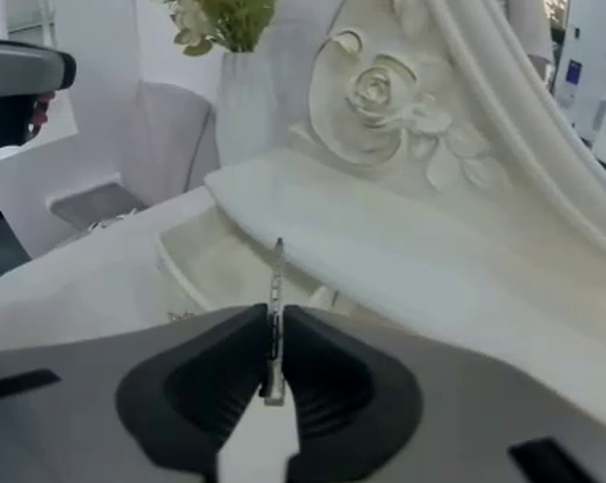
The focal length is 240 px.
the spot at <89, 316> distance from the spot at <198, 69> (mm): 472
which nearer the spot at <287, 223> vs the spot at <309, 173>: spot at <287, 223>
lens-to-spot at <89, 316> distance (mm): 191
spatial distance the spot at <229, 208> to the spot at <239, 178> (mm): 49
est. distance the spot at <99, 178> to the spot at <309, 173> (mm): 789
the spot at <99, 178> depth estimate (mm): 621
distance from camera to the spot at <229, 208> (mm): 204
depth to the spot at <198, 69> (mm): 375
